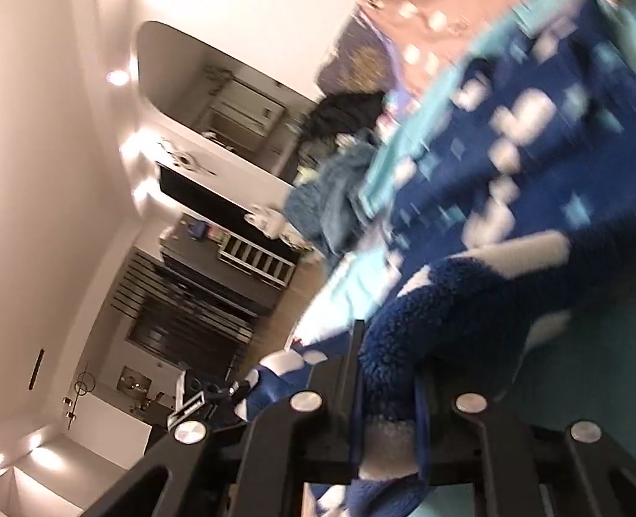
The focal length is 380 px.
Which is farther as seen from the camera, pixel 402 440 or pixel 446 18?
pixel 446 18

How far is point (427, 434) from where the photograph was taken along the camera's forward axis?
2.82 inches

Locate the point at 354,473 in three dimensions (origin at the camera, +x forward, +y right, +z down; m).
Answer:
(0.070, 0.006, 0.045)

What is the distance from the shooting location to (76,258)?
381.4 centimetres

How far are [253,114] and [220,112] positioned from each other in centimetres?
42.2

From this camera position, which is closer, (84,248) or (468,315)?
(468,315)

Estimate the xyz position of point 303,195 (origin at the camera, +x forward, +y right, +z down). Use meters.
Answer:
(1.530, -0.063, -0.257)

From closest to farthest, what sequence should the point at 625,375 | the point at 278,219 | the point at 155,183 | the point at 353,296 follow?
the point at 625,375, the point at 353,296, the point at 278,219, the point at 155,183

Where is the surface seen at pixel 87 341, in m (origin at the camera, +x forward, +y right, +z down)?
(4.098, -3.009, 1.074)

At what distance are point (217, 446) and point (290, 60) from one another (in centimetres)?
219.1

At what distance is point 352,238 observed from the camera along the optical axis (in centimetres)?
119.5

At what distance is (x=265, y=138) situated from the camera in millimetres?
4347

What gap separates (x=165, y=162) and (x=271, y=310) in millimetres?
2215

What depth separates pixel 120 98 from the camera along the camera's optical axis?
2.715m

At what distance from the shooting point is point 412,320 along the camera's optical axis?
0.321 ft

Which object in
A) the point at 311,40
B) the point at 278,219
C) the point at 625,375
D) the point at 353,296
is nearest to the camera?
the point at 625,375

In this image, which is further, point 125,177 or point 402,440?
point 125,177

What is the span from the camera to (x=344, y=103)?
4.857 ft

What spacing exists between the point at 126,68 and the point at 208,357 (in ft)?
12.922

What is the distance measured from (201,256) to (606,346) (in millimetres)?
4769

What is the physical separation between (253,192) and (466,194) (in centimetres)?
340.9

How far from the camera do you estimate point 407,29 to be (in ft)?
3.886

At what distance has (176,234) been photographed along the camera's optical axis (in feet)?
15.135
